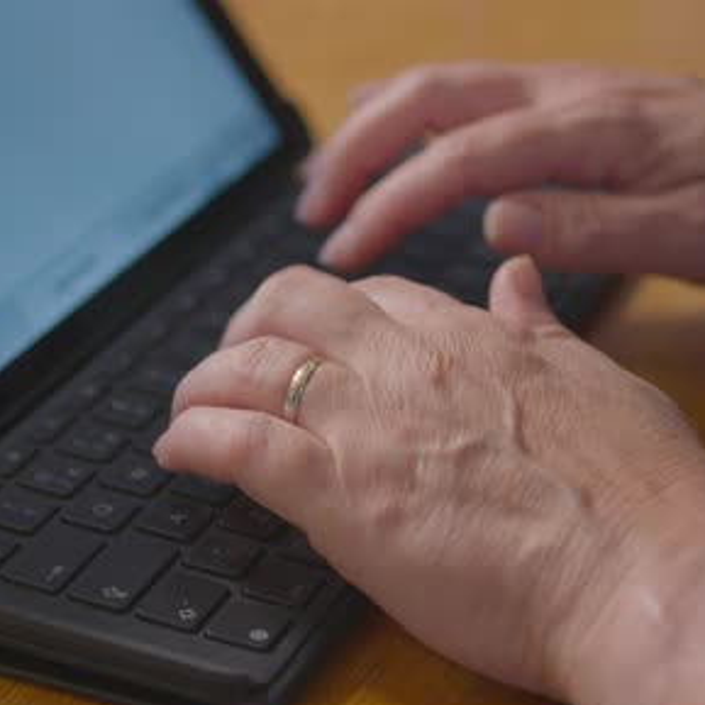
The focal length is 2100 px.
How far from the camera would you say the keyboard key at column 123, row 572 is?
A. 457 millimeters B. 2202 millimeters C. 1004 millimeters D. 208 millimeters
A
